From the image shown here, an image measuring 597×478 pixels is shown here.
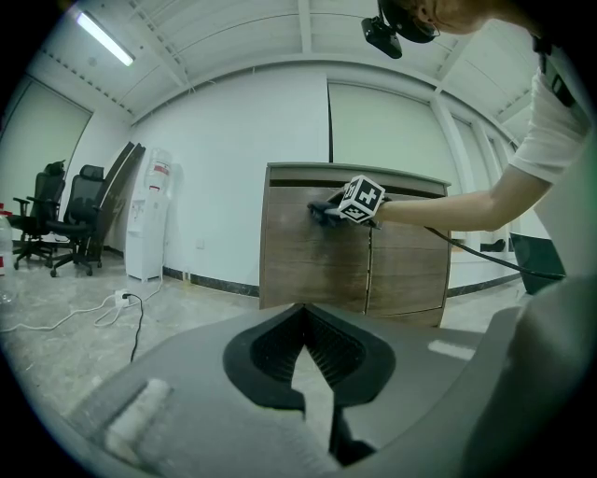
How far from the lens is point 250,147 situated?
1071 millimetres

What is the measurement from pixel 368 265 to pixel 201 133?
1895 millimetres

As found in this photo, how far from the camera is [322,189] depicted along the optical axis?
46.5cm

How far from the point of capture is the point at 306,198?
18.38 inches

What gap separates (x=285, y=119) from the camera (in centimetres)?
106.4

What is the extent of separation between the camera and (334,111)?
1.201 metres

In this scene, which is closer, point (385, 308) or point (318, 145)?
point (385, 308)

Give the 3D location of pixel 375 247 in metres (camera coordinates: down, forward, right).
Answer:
(0.043, 0.439, 0.260)

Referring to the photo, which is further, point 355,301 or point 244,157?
point 244,157

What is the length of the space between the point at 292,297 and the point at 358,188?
389mm

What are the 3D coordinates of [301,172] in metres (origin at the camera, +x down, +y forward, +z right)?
(-0.223, 0.471, 0.011)

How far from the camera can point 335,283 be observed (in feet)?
1.464

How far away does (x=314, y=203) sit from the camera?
422 millimetres

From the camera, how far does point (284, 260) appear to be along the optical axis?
0.462 m

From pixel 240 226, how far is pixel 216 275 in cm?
46.5

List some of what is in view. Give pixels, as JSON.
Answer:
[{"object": "ceiling strip light", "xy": [104, 38]}, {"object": "tall white dispenser", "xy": [150, 219]}, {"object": "white power strip", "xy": [122, 298]}]

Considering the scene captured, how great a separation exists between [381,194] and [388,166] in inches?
48.18

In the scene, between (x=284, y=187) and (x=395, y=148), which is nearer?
(x=284, y=187)
